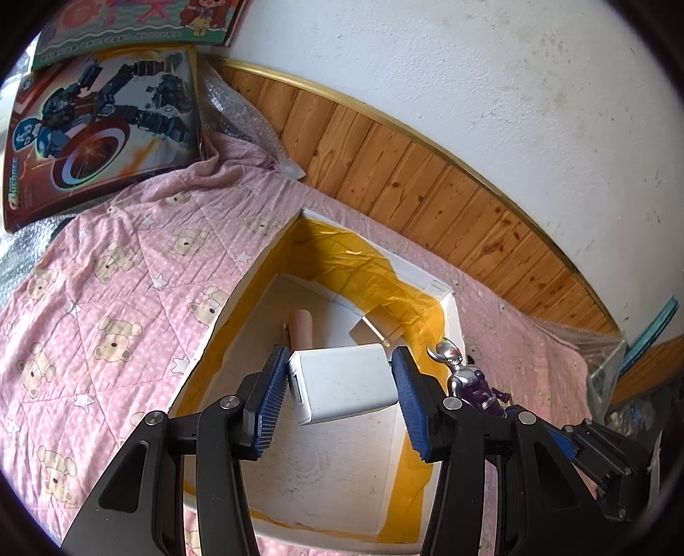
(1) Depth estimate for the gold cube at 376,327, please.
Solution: 33.0 cm
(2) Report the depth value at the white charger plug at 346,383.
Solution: 10.1 cm
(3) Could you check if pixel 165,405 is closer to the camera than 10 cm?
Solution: nope
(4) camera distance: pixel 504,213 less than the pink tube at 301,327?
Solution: nope
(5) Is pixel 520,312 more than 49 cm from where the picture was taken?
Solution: yep
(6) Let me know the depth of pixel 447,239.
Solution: 61.4 cm
